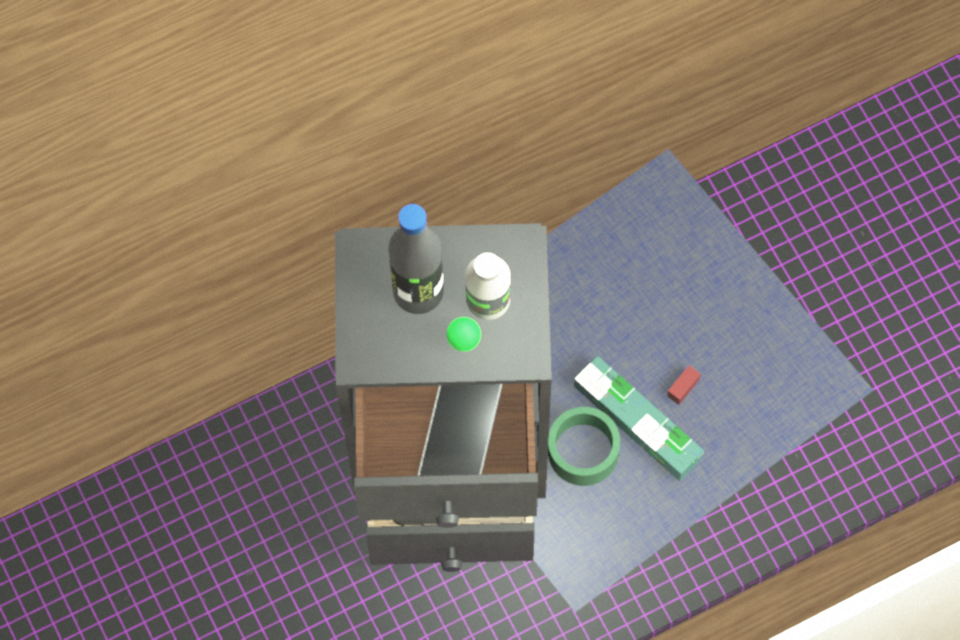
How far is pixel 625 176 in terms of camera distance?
4.691m

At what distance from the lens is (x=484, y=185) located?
468.7cm

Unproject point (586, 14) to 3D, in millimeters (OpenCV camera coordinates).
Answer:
(176, -506, 4791)

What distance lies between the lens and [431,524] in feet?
12.460

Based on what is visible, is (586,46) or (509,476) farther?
(586,46)

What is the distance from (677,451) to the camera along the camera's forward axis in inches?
150.24

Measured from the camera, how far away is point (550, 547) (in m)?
3.811

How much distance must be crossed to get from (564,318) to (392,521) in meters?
0.370

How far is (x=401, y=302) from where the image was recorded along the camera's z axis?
11.114 feet

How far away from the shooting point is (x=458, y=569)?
3714 millimetres

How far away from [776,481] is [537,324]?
23.05 inches

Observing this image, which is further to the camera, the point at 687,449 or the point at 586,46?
the point at 586,46

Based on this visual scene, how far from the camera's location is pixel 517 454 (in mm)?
3508

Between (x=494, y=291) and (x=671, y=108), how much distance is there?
1.470 m

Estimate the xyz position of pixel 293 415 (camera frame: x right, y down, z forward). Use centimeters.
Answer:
(-25.0, 12.8, 387.6)

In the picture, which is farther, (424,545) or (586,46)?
(586,46)

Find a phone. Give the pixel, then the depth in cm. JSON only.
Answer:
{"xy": [460, 430], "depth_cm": 351.0}

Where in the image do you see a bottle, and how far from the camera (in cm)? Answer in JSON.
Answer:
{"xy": [416, 263], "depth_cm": 326.4}

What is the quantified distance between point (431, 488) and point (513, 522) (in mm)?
462
